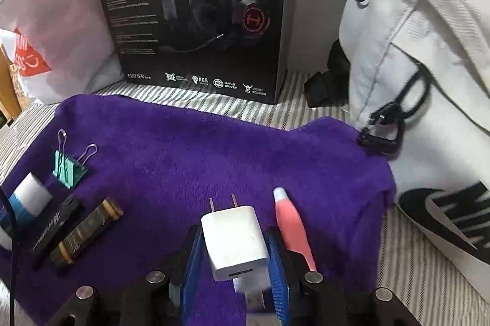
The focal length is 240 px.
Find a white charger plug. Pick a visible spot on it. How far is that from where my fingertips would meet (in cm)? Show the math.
Where the fingertips would meet: pixel (236, 237), depth ~ 12.9 cm
White charger plug: pixel (237, 249), depth ~ 10.3 cm
Ahead = object depth - fingertip depth = 10.3 - 12.9 = -2.6 cm
Right of the fingertips ~ 0.0 cm
Down from the fingertips ~ -0.1 cm
Straight-line distance = sqrt(ahead**2 + right**2 + down**2) = sqrt((-2.6)**2 + 0.0**2 + (-0.1)**2) = 2.6 cm
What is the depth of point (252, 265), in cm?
10.3
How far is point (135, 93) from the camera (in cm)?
28.4
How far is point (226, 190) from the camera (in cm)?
18.7
